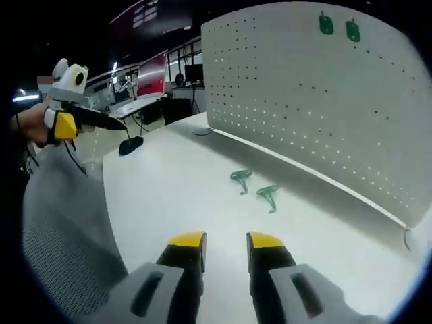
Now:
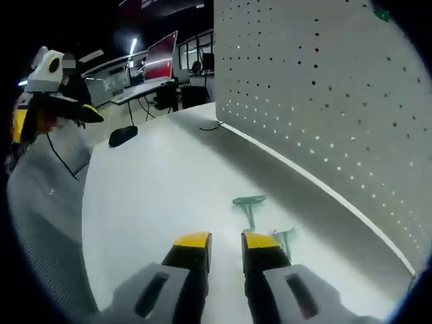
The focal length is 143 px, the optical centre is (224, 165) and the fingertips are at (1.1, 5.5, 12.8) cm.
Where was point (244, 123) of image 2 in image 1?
[233, 128]
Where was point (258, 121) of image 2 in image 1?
[245, 125]
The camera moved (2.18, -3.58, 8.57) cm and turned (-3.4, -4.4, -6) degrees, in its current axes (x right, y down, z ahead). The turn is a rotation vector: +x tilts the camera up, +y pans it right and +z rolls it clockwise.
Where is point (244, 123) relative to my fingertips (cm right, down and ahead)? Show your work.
In image 1: (233, 128)
Lens distortion: small
Without the rotation = (233, 128) rotated by (3.4, 4.4, 6) degrees = (249, 120)
Parallax in x = 249 − 244 = 5 px, too small to triangulate
Depth ≈ 30.1 cm
Right of the camera ≈ 4.3 cm
Down from the camera ≈ -9.2 cm
From the fingertips = (right, down, depth) − fingertips = (4.3, -9.2, 30.1) − (1.1, 5.5, 12.8) = (3.2, -14.7, 17.3) cm
Would the fingertips close on that exact spot? no
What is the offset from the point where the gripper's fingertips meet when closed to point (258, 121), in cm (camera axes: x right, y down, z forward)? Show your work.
In image 1: (245, 125)
Lens distortion: small
Without the rotation = (245, 125) rotated by (3.4, 4.4, 6) degrees = (262, 118)
Parallax in x = 262 − 258 = 4 px, too small to triangulate
Depth ≈ 26.4 cm
Right of the camera ≈ 6.7 cm
Down from the camera ≈ -8.6 cm
From the fingertips = (right, down, depth) − fingertips = (6.7, -8.6, 26.4) − (1.1, 5.5, 12.8) = (5.6, -14.1, 13.6) cm
Would the fingertips close on that exact spot? no
